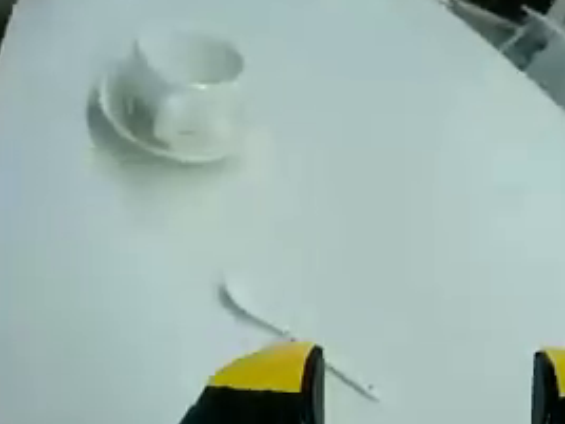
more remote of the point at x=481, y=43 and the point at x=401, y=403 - The point at x=481, y=43
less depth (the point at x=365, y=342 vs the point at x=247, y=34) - The point at x=365, y=342
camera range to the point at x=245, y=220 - 359 mm
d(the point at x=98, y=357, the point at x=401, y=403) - 199 mm
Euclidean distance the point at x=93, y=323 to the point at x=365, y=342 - 187 mm
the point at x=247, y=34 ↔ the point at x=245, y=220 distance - 340 mm
